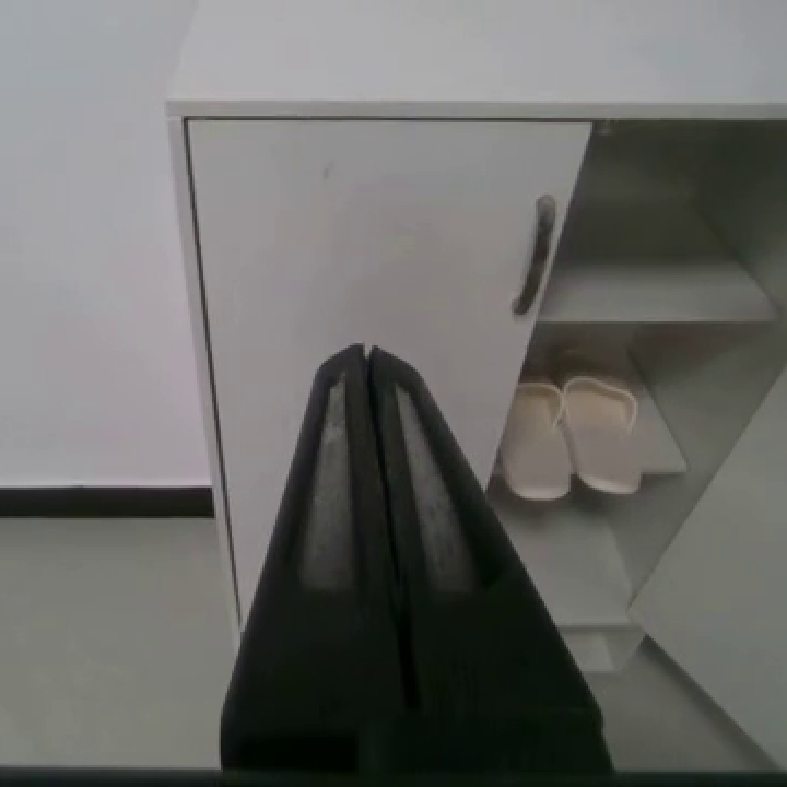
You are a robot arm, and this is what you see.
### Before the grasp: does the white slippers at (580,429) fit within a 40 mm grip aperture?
No.

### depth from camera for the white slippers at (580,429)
Roughly 73.6 cm.

